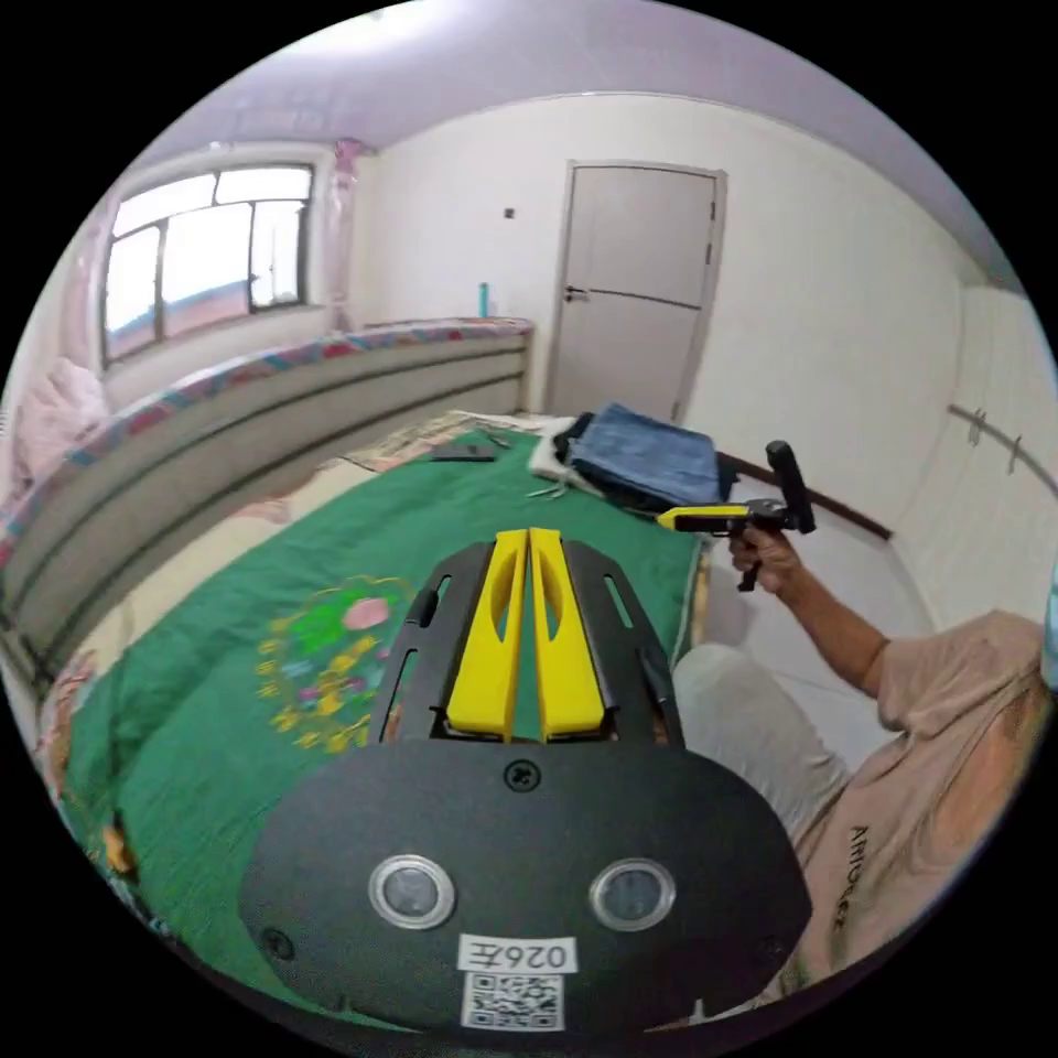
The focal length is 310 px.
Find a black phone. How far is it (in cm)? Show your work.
Pixel: (446, 453)
Endpoints: (432, 452), (495, 452)
Apparent size = 495 - 432 = 63 px
True size ~ 18.5 cm
Distance = focal length * true size / apparent size = 310 * 18.5 / 63 = 91.0 cm
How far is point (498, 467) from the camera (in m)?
0.829
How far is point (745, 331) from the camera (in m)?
1.574
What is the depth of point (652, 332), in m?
1.922
